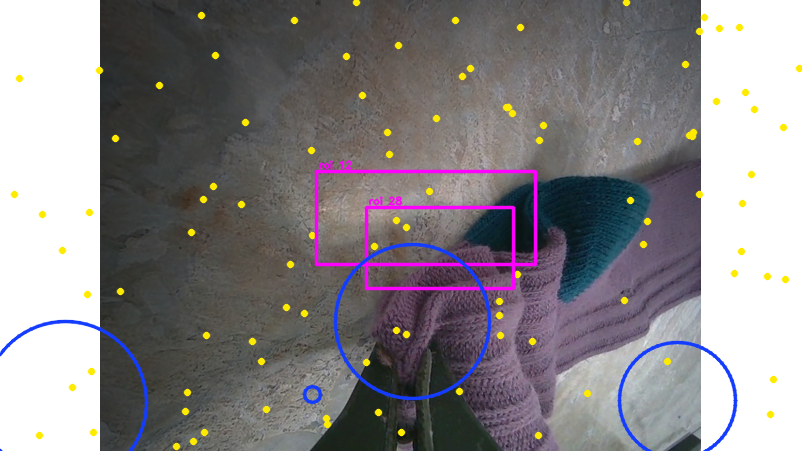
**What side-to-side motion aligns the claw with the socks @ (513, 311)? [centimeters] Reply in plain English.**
To line the gripper up with the socks @ (513, 311), it needs to move 2.7 cm to the right.

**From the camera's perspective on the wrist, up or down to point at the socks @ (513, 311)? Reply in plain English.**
From the wrist cam's viewpoint, getting the tool on the socks @ (513, 311) means going up.

